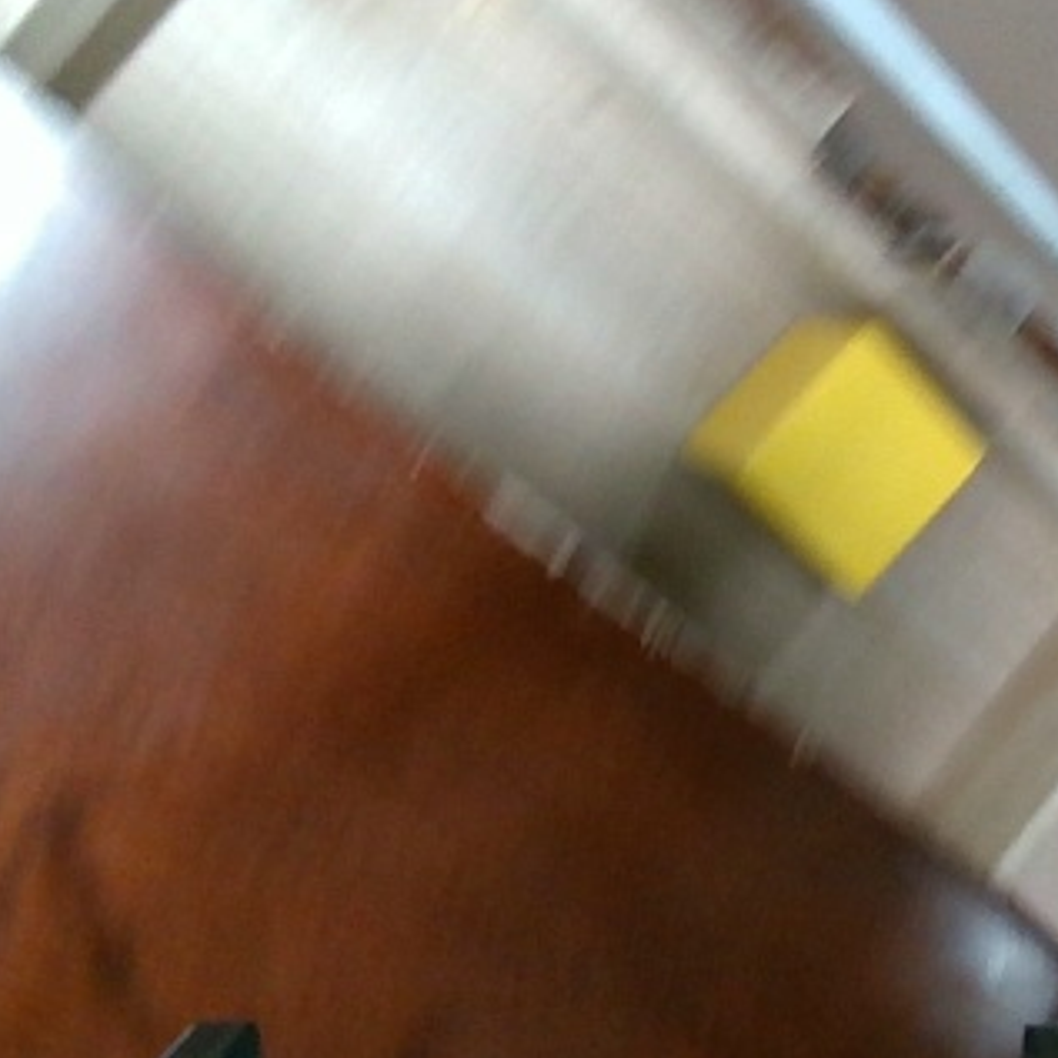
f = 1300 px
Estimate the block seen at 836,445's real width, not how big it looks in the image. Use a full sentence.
The block seen at 836,445 is approximately 0.065 m in width.
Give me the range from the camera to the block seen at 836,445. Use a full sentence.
The range from the camera to the block seen at 836,445 is 0.331 m.
